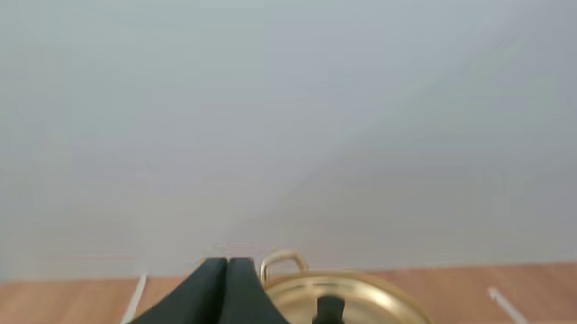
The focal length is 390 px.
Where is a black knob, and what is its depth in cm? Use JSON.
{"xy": [329, 323], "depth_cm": 31.0}
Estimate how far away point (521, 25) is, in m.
0.438
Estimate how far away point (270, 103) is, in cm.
45.6
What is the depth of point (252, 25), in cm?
42.7
